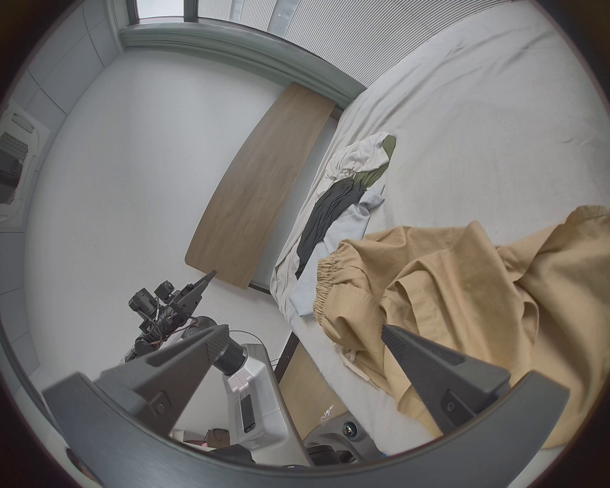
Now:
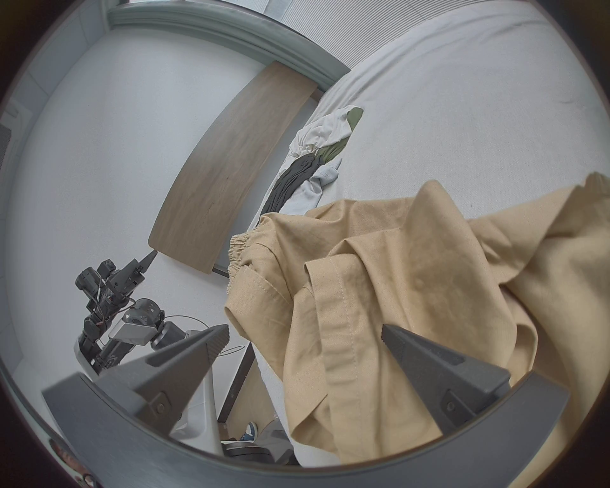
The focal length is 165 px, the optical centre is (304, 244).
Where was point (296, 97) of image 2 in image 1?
[317, 117]
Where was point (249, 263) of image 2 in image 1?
[347, 281]
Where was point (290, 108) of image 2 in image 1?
[313, 128]
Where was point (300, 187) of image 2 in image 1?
[346, 210]
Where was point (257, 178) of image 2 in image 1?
[288, 197]
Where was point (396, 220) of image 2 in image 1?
[446, 243]
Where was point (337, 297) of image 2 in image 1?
[422, 300]
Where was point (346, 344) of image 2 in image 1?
[432, 328]
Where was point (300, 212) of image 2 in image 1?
[350, 233]
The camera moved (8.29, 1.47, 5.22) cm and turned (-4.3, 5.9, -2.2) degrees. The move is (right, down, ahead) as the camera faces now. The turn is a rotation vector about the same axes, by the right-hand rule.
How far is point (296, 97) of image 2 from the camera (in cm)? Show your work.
In image 1: (317, 117)
Lens distortion: too large to triangulate
Depth ≈ 88.4 cm
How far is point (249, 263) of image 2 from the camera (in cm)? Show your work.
In image 1: (347, 281)
Lens distortion: small
Corrected for the turn = (347, 281) rotated by (4.3, -5.9, 2.2) degrees = (328, 269)
Disparity in x = 328 - 249 = 79 px
Pixels from centre = 328 - 304 = 24 px
Depth = (focal length × move right - pixels from centre × move ahead) / disparity = (165 × 8.29 - 24 × 5.22) / 79 = (1367.85 - 125.28) / 79 = 1242.57 / 79 = 15.7 cm
